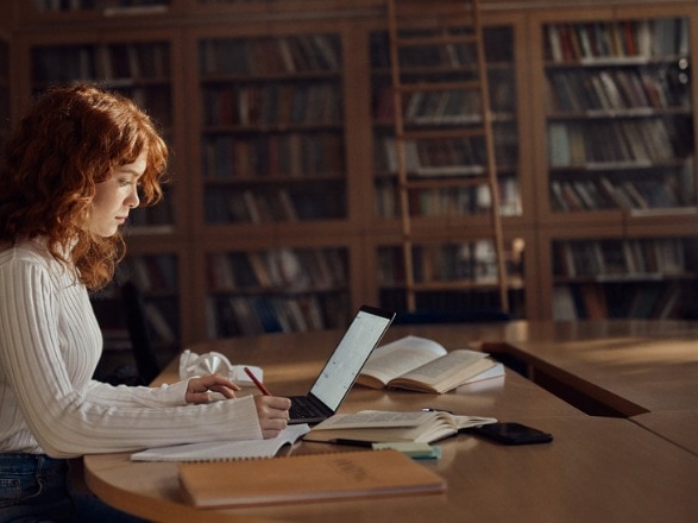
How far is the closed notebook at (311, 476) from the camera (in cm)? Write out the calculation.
Edge pixels: (181, 490), (436, 473)
Actual size: about 30.2 cm
Size in pixels = sqrt((436 - 181)^2 + (490 - 473)^2) = 256 px
Focal length: about 1070 px
Depth = focal length * actual size / size in pixels = 1070 * 30.2 / 256 = 126.2 cm
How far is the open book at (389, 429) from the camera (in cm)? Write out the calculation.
Edge pixels: (317, 424), (490, 423)
Actual size: about 25.9 cm
Size in pixels = sqrt((490 - 317)^2 + (424 - 423)^2) = 173 px
Depth = focal length * actual size / size in pixels = 1070 * 25.9 / 173 = 160.2 cm
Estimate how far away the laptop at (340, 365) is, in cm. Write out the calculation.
Edge pixels: (385, 310), (296, 424)
Actual size: about 25.8 cm
Size in pixels = sqrt((385 - 296)^2 + (424 - 310)^2) = 145 px
Depth = focal length * actual size / size in pixels = 1070 * 25.8 / 145 = 190.4 cm
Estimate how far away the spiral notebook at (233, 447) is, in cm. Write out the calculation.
Edge pixels: (130, 459), (310, 429)
Actual size: about 25.4 cm
Size in pixels = sqrt((310 - 130)^2 + (459 - 429)^2) = 182 px
Depth = focal length * actual size / size in pixels = 1070 * 25.4 / 182 = 149.3 cm
